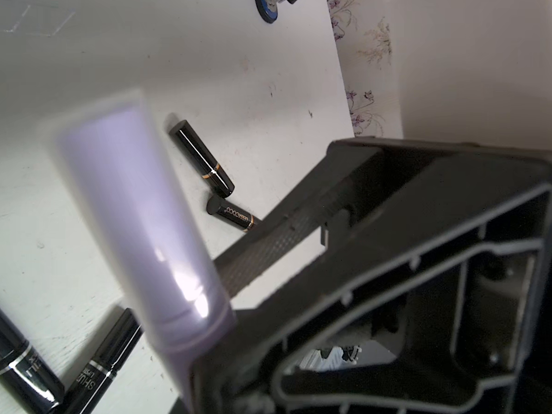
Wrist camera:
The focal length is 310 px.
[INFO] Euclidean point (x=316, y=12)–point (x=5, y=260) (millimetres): 564
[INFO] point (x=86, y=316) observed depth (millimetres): 203
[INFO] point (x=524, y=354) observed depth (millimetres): 76
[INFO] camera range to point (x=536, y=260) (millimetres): 68
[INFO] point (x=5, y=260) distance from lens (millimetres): 170
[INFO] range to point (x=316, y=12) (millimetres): 553
